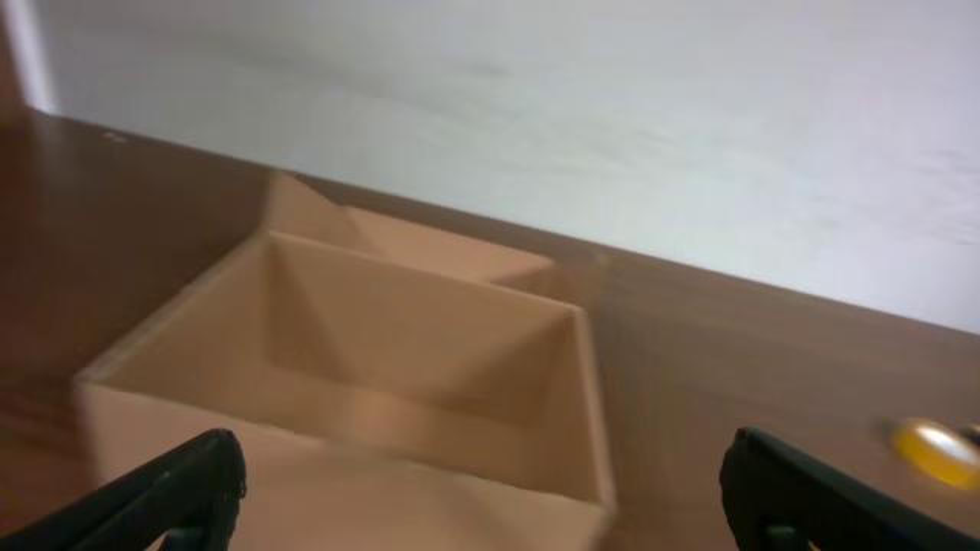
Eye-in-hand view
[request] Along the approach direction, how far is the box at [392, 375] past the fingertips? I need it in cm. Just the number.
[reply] 19.2
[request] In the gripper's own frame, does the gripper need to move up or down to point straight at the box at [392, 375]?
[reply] down
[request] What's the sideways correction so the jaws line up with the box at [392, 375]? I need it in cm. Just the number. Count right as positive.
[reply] -6.5
